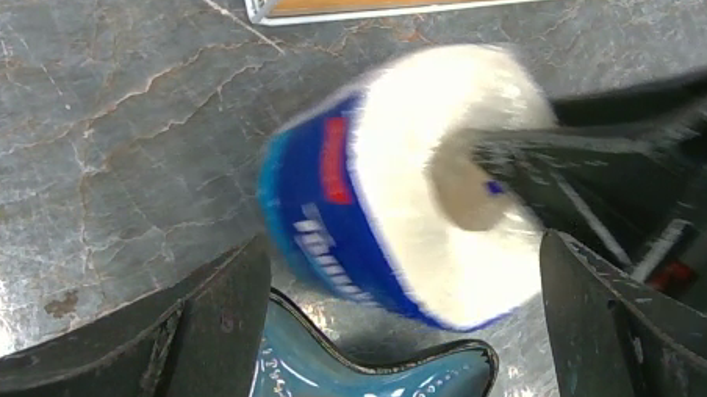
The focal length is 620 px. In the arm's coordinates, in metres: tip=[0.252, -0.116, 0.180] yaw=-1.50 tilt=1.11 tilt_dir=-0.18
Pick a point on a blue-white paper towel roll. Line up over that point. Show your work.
Blue-white paper towel roll: at (376, 197)
Spot straight below the gripper: (252, 259)
Gap right in the image ≈ 0.018 m
Gap up in the image ≈ 0.020 m
Image right, in the arm's axes = (cos(yaw), sin(yaw)) = (cos(-1.50), sin(-1.50)) = (0.071, -0.997)
Image up, in the arm's axes = (-sin(yaw), cos(yaw)) = (0.997, 0.071)
Move = gap right × image right + gap up × image up = 0.018 × (0.071, -0.997) + 0.020 × (0.997, 0.071) = (0.021, -0.017) m
New position = tip + move = (0.252, -0.116) + (0.021, -0.017) = (0.273, -0.133) m
Length of the move = √(0.021² + (-0.017)²) = 0.027 m
Lined up to begin with (within 0.02 m)? 0.027 ≥ 0.02, so no
